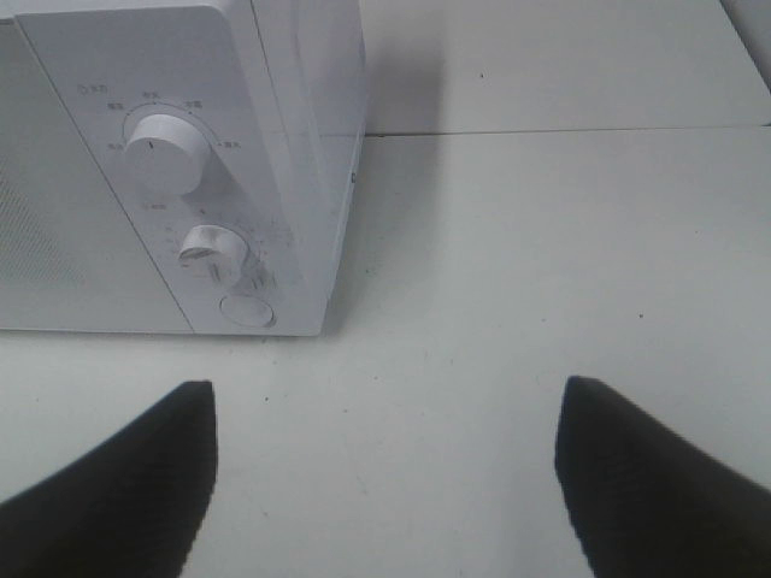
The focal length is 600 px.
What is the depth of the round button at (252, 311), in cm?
41.2
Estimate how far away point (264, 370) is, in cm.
42.7
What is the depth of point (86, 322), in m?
0.433
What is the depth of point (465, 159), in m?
0.560
